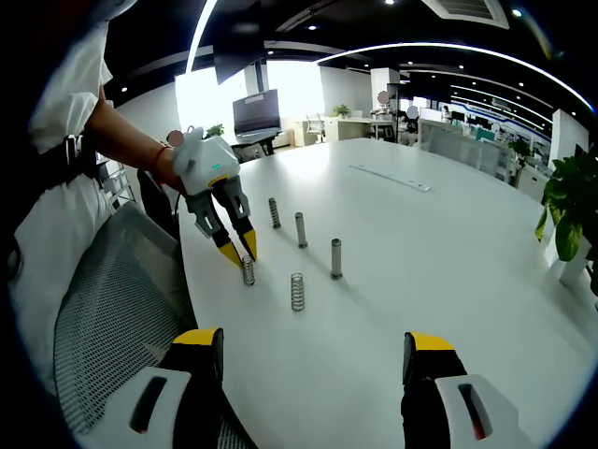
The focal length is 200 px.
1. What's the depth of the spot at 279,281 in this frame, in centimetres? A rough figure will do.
27
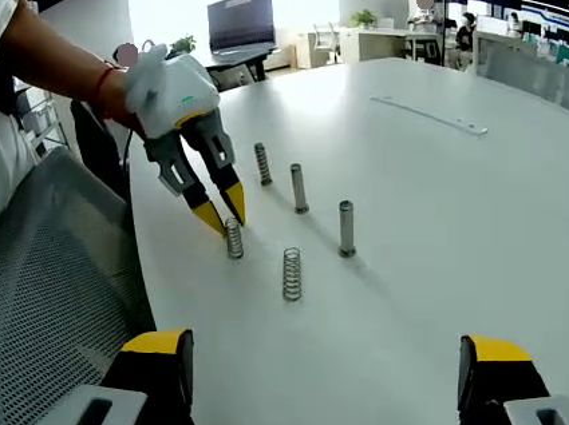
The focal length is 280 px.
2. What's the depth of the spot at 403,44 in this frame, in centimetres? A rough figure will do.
350
